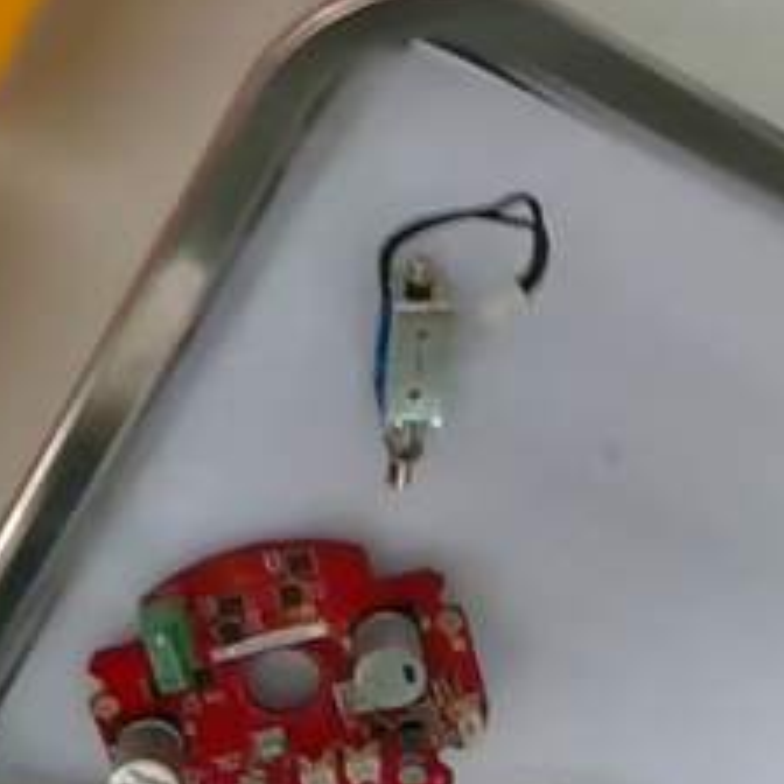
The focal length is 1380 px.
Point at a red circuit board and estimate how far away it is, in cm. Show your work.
Position in the image: (292, 698)
Edge pixels: (106, 750), (475, 653)
Size in pixels = √((475 - 106)² + (750 - 653)²) = 382 px
Physical size ≈ 9.0 cm
Depth = focal length × physical size / size in pixels = 1380 × 9.0 / 382 = 32.5 cm
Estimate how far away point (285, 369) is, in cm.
29.9
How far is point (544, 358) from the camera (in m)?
0.31
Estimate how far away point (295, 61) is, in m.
0.24
